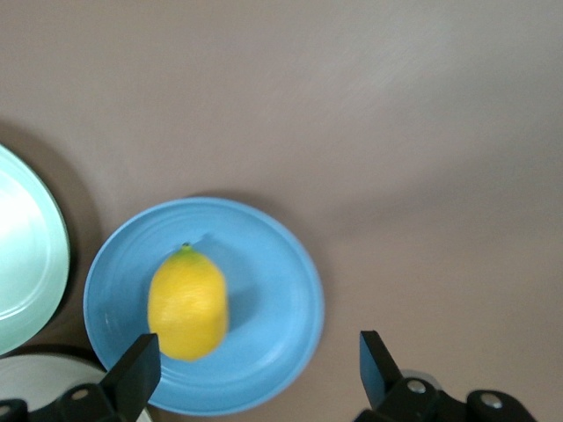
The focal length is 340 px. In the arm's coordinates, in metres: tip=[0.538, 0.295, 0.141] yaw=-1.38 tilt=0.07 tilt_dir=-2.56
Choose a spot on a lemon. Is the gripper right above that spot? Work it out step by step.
Lemon: at (188, 309)
Where the gripper would land: (265, 254)
Error right in the image: about -0.056 m
Error up in the image: about -0.025 m
Image right, in the arm's axes = (cos(yaw), sin(yaw)) = (cos(-1.38), sin(-1.38)) = (0.190, -0.982)
Image up, in the arm's axes = (-sin(yaw), cos(yaw)) = (0.982, 0.190)
Move = error right * image right + error up * image up = -0.056 * (0.190, -0.982) + (-0.025) * (0.982, 0.190) = (-0.035, 0.050) m
New position = tip + move = (0.538, 0.295) + (-0.035, 0.050) = (0.503, 0.345) m
Length of the move = sqrt((-0.035)^2 + 0.050^2) = 0.061 m
Lined up (within 0.02 m)? 0.061 >= 0.02, so no
